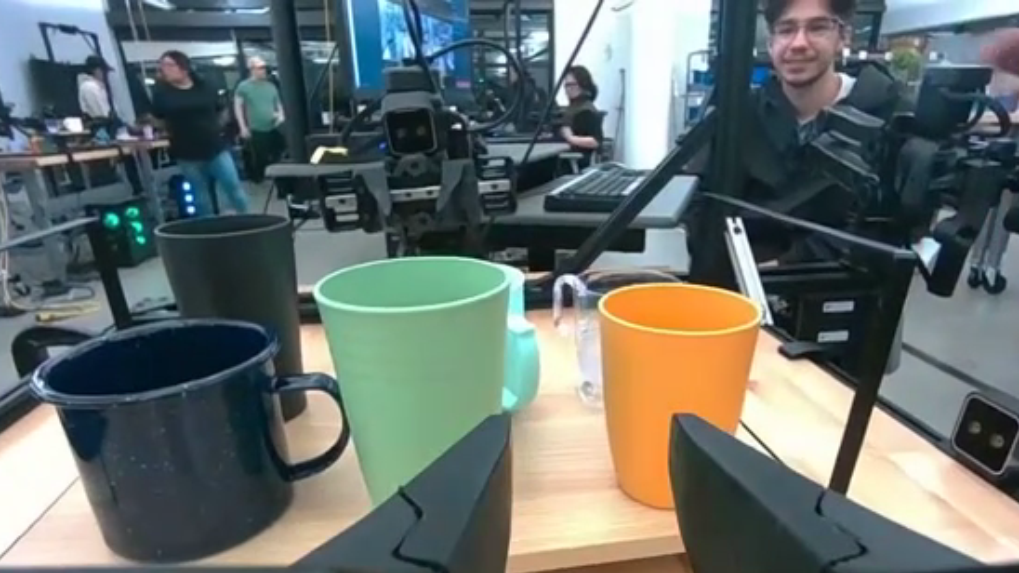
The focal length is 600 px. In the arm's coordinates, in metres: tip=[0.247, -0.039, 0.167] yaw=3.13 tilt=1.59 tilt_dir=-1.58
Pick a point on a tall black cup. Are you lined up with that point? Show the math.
Tall black cup: at (225, 252)
Spot straight below the gripper: below the picture
Error right in the picture ~ -0.188 m
Error up in the picture ~ 0.238 m
Picture right, in the arm's axes = (cos(yaw), sin(yaw)) = (cos(3.13), sin(3.13)) = (-1.000, 0.012)
Picture up, in the arm's axes = (-sin(yaw), cos(yaw)) = (-0.012, -1.000)
Move = error right * picture right + error up * picture up = -0.188 * (-1.000, 0.012) + 0.238 * (-0.012, -1.000) = (0.185, -0.240) m
Goal = tip + move = (0.247, -0.039) + (0.185, -0.240) = (0.432, -0.279) m
Length of the move = sqrt(0.185**2 + (-0.240)**2) = 0.303 m
Lined up (within 0.02 m)? 0.303 >= 0.02, so no
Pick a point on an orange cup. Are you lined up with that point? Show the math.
Orange cup: at (675, 337)
Spot straight below the gripper: below the picture
Error right in the picture ~ 0.047 m
Error up in the picture ~ 0.148 m
Picture right, in the arm's axes = (cos(yaw), sin(yaw)) = (cos(3.13), sin(3.13)) = (-1.000, 0.012)
Picture up, in the arm's axes = (-sin(yaw), cos(yaw)) = (-0.012, -1.000)
Move = error right * picture right + error up * picture up = 0.047 * (-1.000, 0.012) + 0.148 * (-0.012, -1.000) = (-0.049, -0.147) m
Goal = tip + move = (0.247, -0.039) + (-0.049, -0.147) = (0.198, -0.186) m
Length of the move = sqrt((-0.049)**2 + (-0.147)**2) = 0.155 m
Lined up (within 0.02 m)? 0.155 >= 0.02, so no
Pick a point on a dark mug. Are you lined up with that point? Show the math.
Dark mug: at (164, 471)
Spot straight below the gripper: below the picture
Error right in the picture ~ -0.169 m
Error up in the picture ~ 0.121 m
Picture right, in the arm's axes = (cos(yaw), sin(yaw)) = (cos(3.13), sin(3.13)) = (-1.000, 0.012)
Picture up, in the arm's axes = (-sin(yaw), cos(yaw)) = (-0.012, -1.000)
Move = error right * picture right + error up * picture up = -0.169 * (-1.000, 0.012) + 0.121 * (-0.012, -1.000) = (0.168, -0.123) m
Goal = tip + move = (0.247, -0.039) + (0.168, -0.123) = (0.415, -0.162) m
Length of the move = sqrt(0.168**2 + (-0.123)**2) = 0.208 m
Lined up (within 0.02 m)? 0.208 >= 0.02, so no
